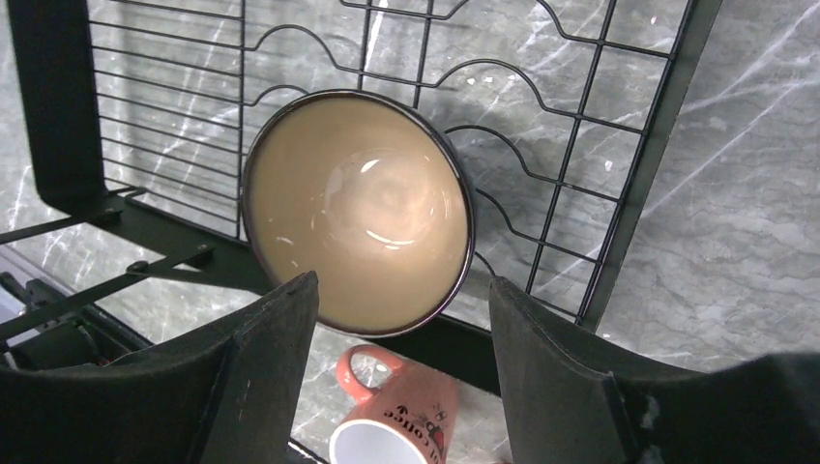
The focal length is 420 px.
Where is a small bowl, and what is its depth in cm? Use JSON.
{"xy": [357, 192], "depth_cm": 25.6}
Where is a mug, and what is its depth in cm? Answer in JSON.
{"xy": [394, 430], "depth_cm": 23.5}
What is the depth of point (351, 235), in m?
0.259
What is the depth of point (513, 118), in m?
0.249
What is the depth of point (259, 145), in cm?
20.6
